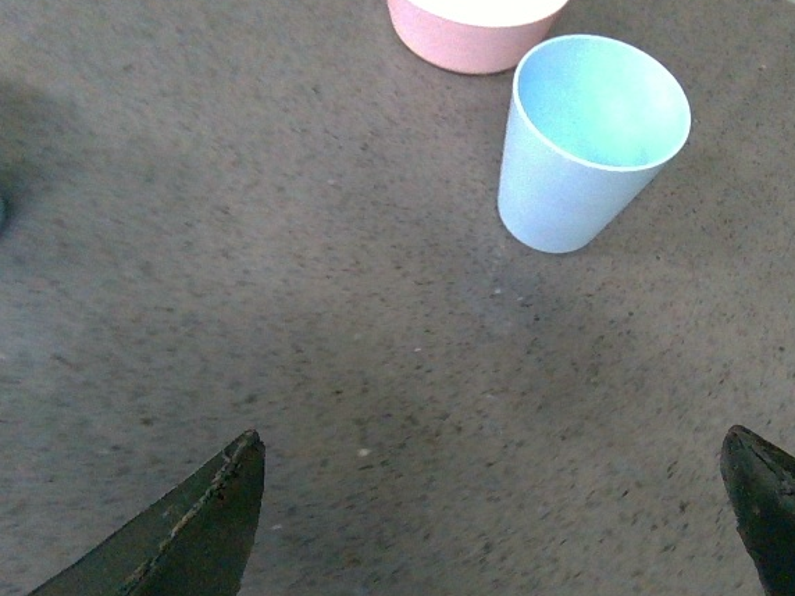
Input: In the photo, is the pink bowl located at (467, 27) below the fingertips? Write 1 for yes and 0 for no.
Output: 0.
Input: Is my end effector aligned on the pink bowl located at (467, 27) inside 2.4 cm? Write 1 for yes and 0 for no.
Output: 0
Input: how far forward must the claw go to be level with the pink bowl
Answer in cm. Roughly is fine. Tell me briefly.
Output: I'd say 27 cm.
